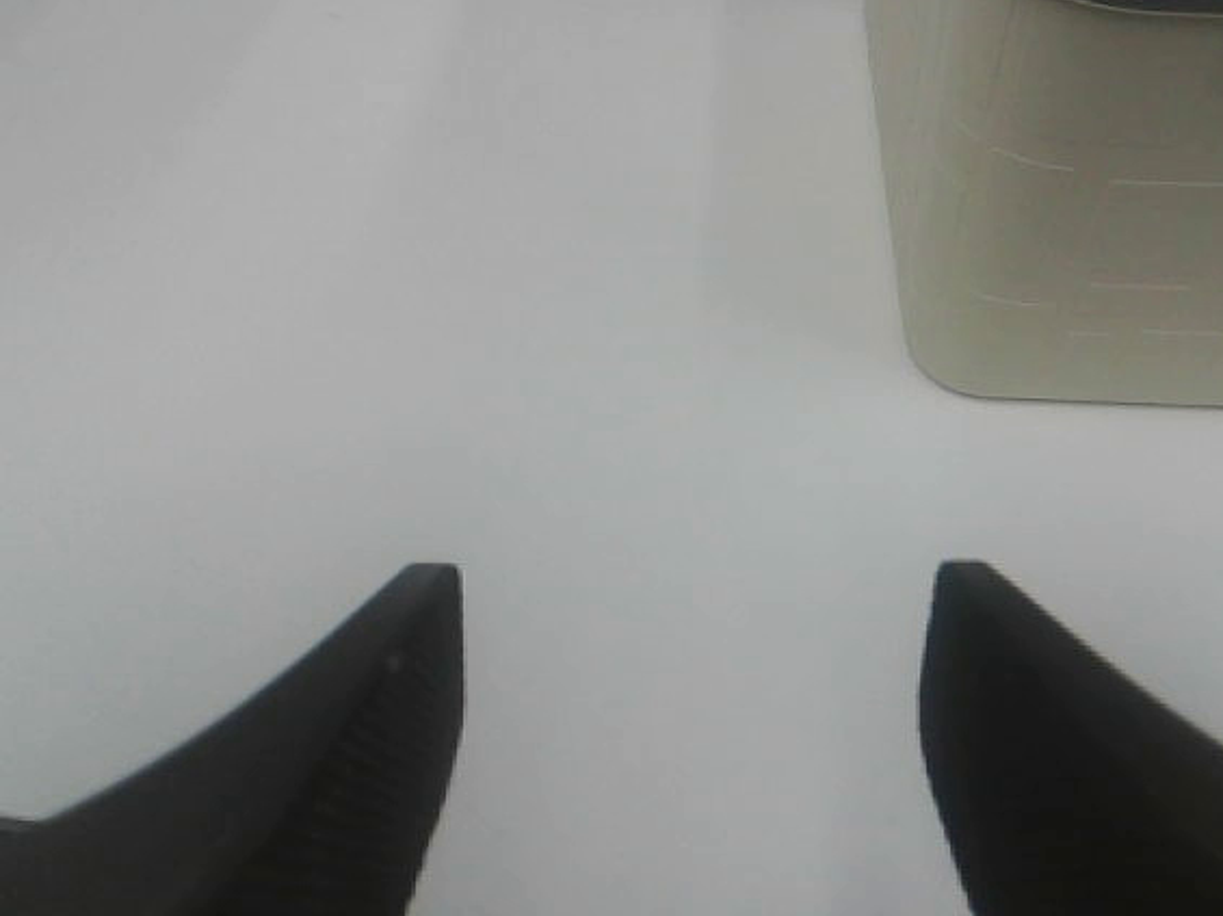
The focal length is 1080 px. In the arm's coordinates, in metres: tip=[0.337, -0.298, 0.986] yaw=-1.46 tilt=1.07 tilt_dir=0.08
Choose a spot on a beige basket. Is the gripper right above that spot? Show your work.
Beige basket: at (1126, 202)
Going straight down, the gripper lands: below the image
Offset right in the image ≈ 0.157 m
Offset up in the image ≈ 0.220 m
Image right, in the arm's axes = (cos(yaw), sin(yaw)) = (cos(-1.46), sin(-1.46)) = (0.111, -0.994)
Image up, in the arm's axes = (-sin(yaw), cos(yaw)) = (0.994, 0.111)
Move = offset right · image right + offset up · image up = 0.157 · (0.111, -0.994) + 0.220 · (0.994, 0.111) = (0.236, -0.132) m
Goal = tip + move = (0.337, -0.298) + (0.236, -0.132) = (0.573, -0.430) m
Distance to move = √(0.236² + (-0.132)²) = 0.270 m
Lined up (within 0.02 m)? 0.270 ≥ 0.02, so no
